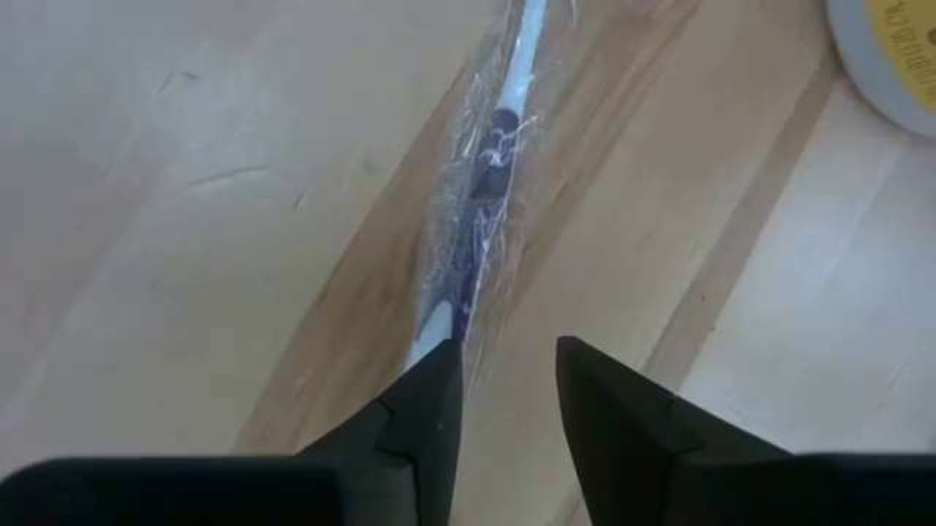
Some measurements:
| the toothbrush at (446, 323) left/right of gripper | Left. |
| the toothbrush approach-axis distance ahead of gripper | 1.3 cm. |
